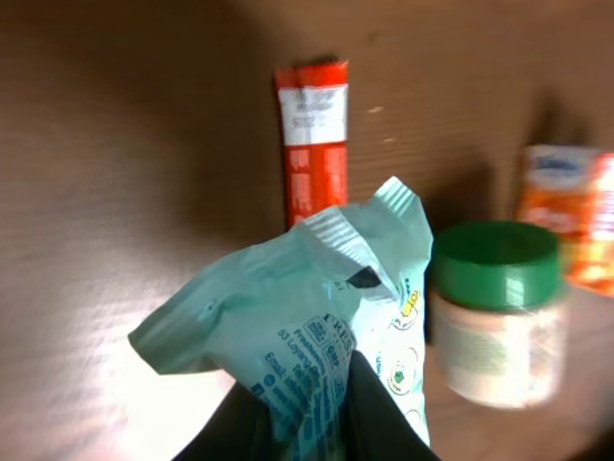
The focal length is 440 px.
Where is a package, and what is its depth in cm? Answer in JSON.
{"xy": [313, 86], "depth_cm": 19.5}
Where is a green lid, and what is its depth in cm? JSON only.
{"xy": [495, 258], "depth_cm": 20.9}
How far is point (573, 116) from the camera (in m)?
0.286
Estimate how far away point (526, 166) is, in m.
0.271
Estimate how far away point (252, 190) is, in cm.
20.0
